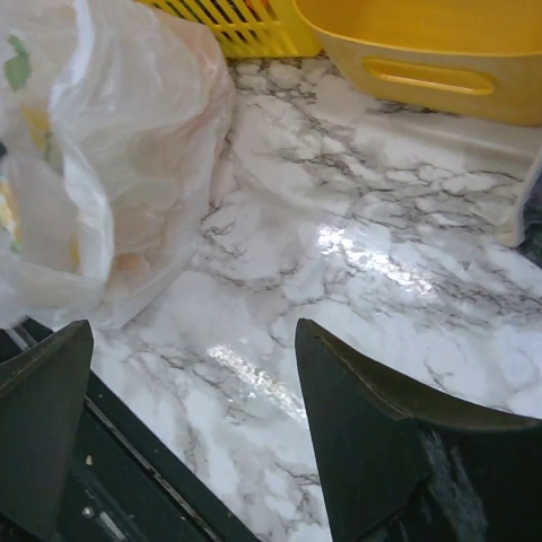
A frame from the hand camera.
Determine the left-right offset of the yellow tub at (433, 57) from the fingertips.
13.5cm to the right.
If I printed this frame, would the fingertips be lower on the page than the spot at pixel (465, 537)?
No.
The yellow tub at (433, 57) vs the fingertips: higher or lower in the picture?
Higher.
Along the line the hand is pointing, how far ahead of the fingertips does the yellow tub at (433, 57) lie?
About 17.4cm.
